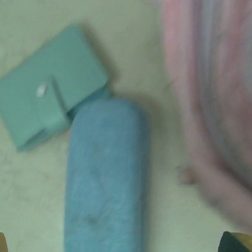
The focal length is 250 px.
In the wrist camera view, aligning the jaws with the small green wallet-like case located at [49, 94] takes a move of 5.6 centimetres left and 2.0 centimetres up.
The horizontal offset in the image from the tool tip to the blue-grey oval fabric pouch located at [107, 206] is 0.5 centimetres left.
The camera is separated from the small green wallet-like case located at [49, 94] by 21.7 centimetres.
